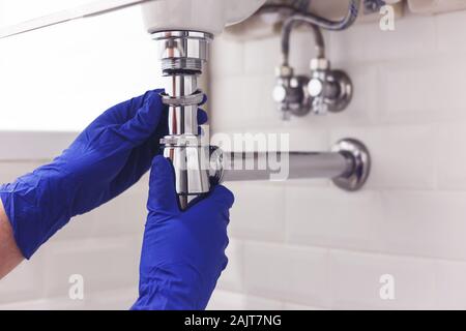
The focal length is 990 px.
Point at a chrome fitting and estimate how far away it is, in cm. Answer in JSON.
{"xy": [185, 110], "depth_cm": 113.1}
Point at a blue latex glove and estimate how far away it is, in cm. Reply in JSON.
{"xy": [181, 245], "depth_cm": 109.3}
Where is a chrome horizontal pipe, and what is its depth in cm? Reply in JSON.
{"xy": [297, 166], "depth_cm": 123.6}
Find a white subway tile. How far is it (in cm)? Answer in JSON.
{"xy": [369, 286], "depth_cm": 133.5}
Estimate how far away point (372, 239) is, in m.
1.33
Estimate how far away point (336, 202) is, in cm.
137.6
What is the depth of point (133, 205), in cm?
153.3
